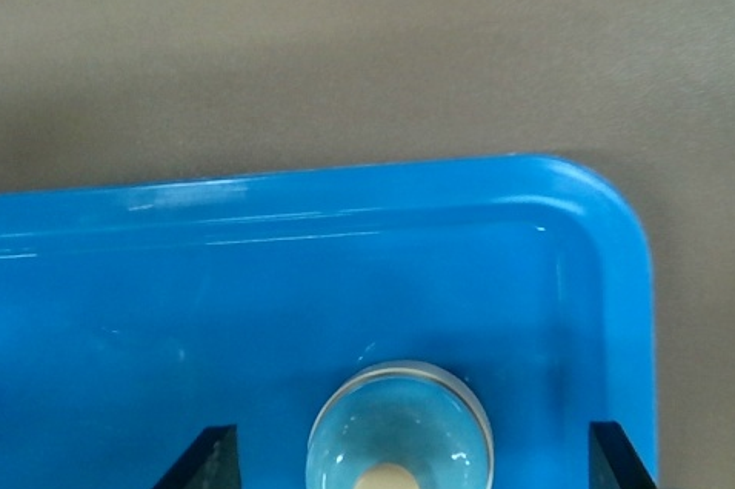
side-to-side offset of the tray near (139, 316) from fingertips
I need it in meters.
Left by 0.104m.

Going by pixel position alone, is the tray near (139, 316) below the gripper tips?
No.

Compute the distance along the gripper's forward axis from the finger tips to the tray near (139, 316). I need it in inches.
2.2in.

